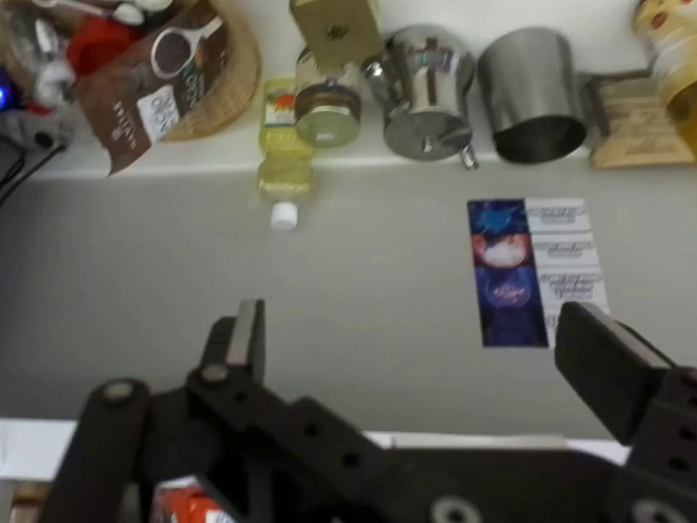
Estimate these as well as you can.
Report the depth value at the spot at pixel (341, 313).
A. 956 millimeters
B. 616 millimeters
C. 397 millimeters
B. 616 millimeters
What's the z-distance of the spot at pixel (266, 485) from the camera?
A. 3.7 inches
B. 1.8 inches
A. 3.7 inches
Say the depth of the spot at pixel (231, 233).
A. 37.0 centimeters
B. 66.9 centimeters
B. 66.9 centimeters
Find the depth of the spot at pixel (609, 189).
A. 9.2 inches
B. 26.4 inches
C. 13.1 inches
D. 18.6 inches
B. 26.4 inches
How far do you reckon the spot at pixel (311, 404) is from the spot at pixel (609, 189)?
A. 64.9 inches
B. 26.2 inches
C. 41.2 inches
B. 26.2 inches
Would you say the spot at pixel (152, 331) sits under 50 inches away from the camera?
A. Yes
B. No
A. Yes
